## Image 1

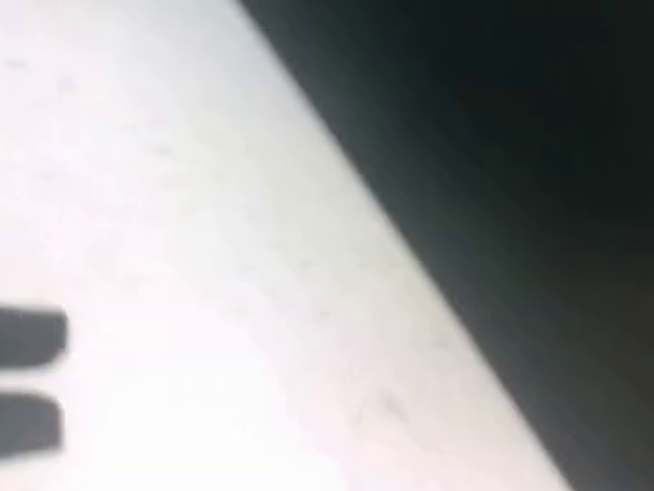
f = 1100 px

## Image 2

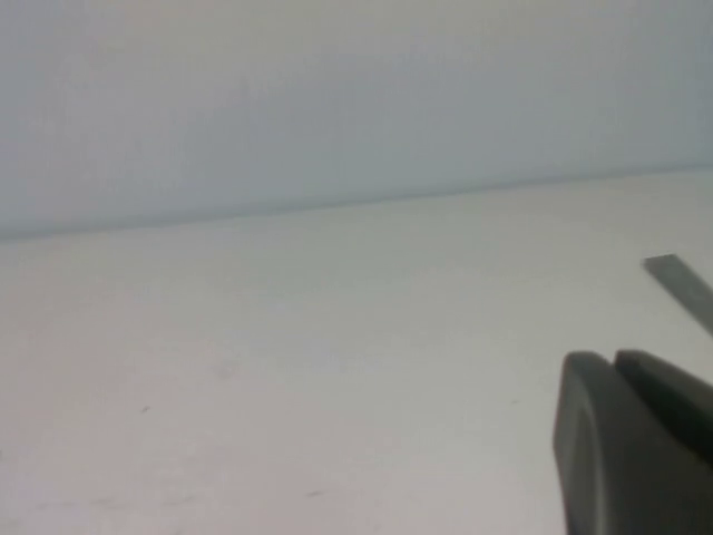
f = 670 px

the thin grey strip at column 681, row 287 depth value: 56.3 centimeters.
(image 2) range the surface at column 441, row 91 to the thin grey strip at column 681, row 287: 28.9 centimeters.
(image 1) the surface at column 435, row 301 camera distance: 20.5 centimeters.
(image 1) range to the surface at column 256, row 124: 20.5 centimeters.
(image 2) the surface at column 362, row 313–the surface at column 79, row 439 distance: 24.3 centimeters.
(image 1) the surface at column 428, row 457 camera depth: 21.2 centimeters.
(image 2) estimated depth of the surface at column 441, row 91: 67.5 centimeters.
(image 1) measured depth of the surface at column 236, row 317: 21.5 centimeters.
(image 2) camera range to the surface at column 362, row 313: 58.8 centimeters.
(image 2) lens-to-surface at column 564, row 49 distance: 65.9 centimeters.
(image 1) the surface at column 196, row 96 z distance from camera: 20.6 centimeters.
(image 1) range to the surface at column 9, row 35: 21.2 centimeters.
